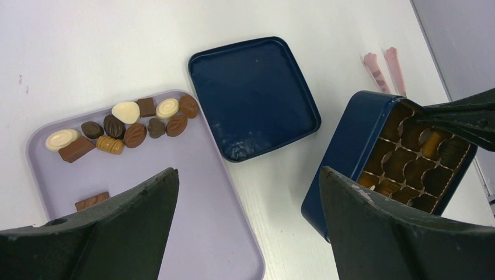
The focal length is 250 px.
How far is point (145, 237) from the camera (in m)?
0.102
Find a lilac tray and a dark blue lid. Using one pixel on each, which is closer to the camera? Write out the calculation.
Lilac tray: at (212, 251), depth ~ 34.7 cm
Dark blue lid: at (255, 97), depth ~ 41.9 cm
Compare the depths: 34.7 < 41.9
Closer: lilac tray
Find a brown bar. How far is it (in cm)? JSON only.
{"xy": [71, 153], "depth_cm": 30.8}
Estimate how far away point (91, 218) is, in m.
0.077
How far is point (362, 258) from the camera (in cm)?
9.1
